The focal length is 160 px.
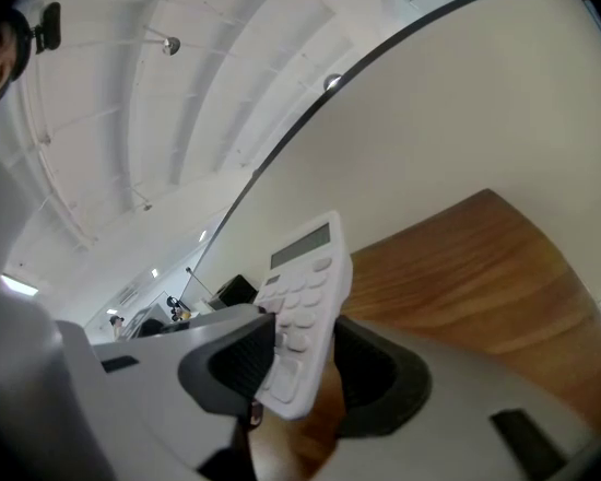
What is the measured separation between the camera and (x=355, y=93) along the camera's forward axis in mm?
177

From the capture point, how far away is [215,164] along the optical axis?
4118 mm

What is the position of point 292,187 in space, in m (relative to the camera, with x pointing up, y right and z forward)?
(0.103, -0.016, 0.310)

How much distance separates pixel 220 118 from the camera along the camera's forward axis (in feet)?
9.346

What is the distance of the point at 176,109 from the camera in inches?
81.22

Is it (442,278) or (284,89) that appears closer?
(442,278)

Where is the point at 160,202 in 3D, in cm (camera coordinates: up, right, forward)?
(92.4, -361.8, 345.9)

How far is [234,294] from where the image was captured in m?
0.562

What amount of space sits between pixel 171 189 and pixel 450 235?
5185mm

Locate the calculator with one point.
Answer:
(308,292)

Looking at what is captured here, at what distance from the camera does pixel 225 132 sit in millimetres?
3319

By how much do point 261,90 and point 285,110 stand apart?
1.144 meters

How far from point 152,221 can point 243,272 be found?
4728mm

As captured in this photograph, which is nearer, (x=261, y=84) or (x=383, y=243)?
(x=383, y=243)

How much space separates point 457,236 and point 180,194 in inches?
206.45

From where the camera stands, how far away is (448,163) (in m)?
0.176

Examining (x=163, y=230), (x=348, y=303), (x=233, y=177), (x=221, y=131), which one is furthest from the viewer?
(x=233, y=177)

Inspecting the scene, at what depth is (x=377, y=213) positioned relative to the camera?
27.0 centimetres
